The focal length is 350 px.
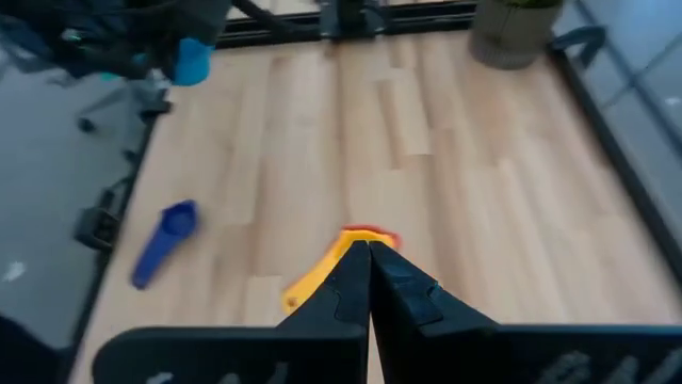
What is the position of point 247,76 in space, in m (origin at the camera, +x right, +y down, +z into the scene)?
(-0.174, -0.228, 0.668)

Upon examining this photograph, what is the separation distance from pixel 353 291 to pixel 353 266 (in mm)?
15

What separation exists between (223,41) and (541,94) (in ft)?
2.028

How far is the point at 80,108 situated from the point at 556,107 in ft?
7.348

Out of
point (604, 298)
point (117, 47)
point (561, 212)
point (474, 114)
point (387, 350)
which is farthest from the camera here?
point (474, 114)

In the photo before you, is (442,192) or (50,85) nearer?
(442,192)

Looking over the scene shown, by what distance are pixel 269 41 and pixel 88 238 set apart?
0.494 m

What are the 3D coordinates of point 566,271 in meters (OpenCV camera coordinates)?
(0.286, 0.097, 0.427)

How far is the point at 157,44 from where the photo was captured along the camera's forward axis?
1.201ft

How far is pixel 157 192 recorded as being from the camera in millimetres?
537

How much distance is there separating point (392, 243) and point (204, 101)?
17.84 inches

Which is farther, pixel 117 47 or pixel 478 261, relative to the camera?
pixel 478 261

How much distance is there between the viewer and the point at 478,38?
2.024 feet

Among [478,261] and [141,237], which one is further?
[141,237]

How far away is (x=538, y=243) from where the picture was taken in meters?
0.448

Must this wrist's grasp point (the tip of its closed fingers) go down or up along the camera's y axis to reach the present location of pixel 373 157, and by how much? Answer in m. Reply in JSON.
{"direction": "up", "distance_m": 0.076}

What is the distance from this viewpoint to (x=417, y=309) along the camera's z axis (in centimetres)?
6.5

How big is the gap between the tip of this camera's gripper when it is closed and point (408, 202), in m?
0.397

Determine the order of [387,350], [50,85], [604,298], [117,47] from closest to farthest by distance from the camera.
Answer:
[387,350], [117,47], [604,298], [50,85]

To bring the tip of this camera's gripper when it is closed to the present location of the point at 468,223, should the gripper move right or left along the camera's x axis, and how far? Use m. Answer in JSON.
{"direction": "right", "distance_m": 0.168}

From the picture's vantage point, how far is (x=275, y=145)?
570mm

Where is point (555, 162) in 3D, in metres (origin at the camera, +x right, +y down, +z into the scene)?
(0.327, -0.047, 0.512)

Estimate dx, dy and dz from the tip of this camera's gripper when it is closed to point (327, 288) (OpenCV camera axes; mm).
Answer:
(-13, 1, -36)

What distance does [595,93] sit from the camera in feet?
1.834

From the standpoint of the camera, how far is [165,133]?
0.602 metres

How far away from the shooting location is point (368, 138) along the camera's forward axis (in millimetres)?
563

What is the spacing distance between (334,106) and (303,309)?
57.2 cm
